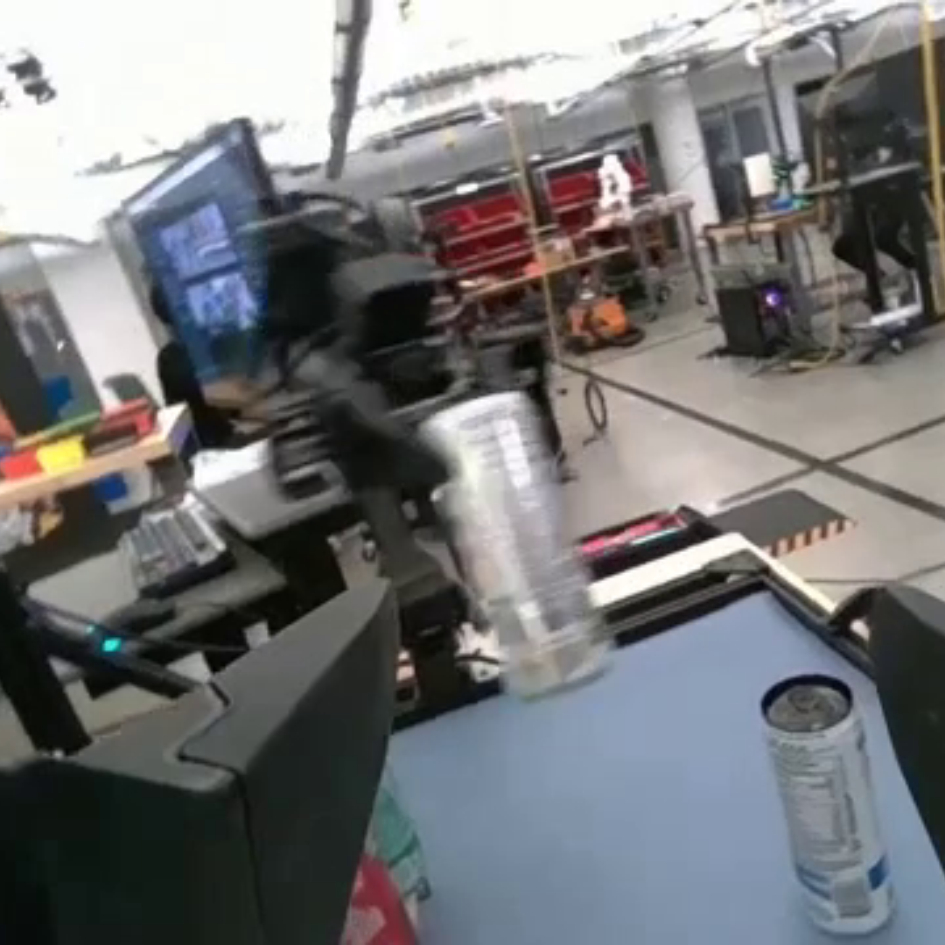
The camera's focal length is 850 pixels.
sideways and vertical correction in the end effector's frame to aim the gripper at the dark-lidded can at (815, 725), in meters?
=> 0.126 m right; 0.247 m down
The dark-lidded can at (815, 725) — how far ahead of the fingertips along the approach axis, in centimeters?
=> 30.6 cm
